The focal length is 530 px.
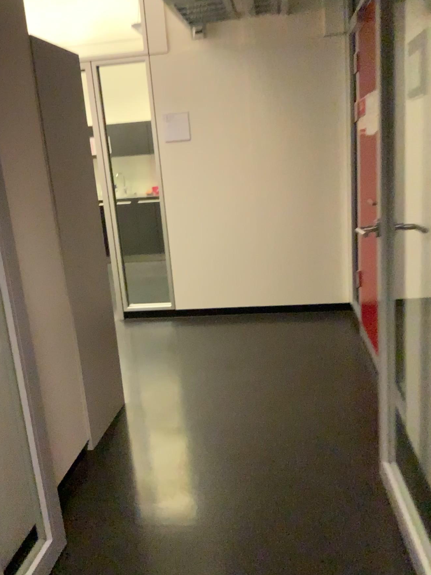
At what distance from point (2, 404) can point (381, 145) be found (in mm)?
1626

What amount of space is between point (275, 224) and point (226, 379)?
61.7 inches

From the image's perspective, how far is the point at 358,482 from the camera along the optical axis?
2.16 metres

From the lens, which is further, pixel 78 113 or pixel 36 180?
pixel 78 113

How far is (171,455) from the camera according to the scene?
8.07ft

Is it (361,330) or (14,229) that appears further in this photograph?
(361,330)

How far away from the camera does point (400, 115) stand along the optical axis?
1.87 m

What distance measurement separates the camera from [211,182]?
4283mm

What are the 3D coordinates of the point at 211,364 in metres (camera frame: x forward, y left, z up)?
(3.51, 0.03, -0.51)

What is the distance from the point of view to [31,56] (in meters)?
2.21

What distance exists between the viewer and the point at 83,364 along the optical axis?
253 centimetres

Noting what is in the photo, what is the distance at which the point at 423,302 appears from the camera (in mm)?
1975

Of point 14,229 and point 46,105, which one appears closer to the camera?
point 14,229

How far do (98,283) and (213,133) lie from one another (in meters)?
1.98

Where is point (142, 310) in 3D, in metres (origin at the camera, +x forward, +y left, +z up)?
(4.73, 0.66, -0.21)

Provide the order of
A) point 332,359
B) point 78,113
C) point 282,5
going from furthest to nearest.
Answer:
point 282,5, point 332,359, point 78,113

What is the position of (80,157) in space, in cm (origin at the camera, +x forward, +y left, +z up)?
(255, 66, 63)

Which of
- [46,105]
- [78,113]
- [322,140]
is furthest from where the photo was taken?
[322,140]

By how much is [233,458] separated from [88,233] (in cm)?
128

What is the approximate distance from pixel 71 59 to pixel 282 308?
8.73ft

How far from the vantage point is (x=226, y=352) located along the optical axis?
12.2ft

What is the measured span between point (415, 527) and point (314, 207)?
287cm

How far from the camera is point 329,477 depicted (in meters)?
2.21
